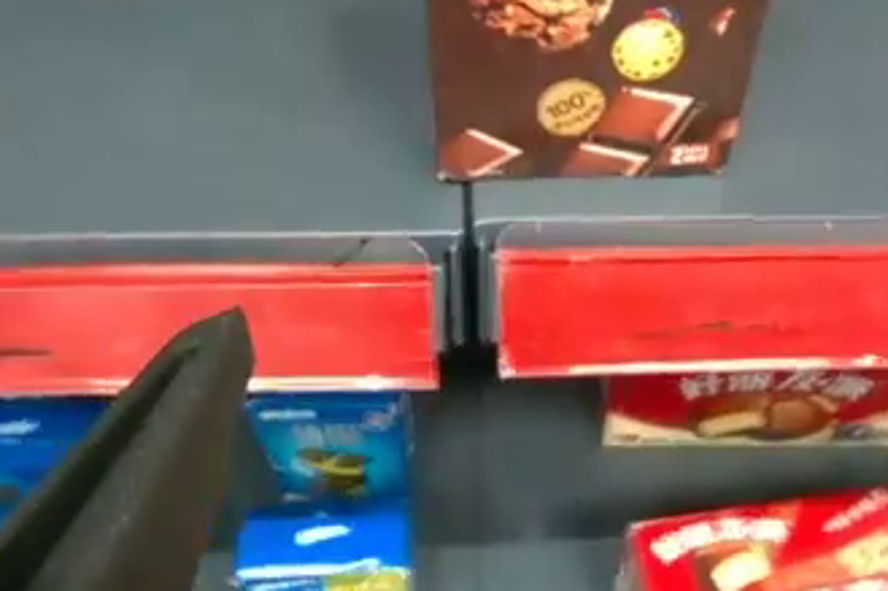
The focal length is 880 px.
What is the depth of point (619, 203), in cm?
27.9
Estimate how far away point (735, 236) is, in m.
0.279
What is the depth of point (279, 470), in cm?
60.5
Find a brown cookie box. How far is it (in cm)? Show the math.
Pixel: (600, 20)
Edges: (430, 33), (759, 33)
Span in the image = 759 - 430 = 329 px
Real span ~ 9.6 cm
Depth = focal length * real span / span in the image = 880 * 9.6 / 329 = 25.7 cm
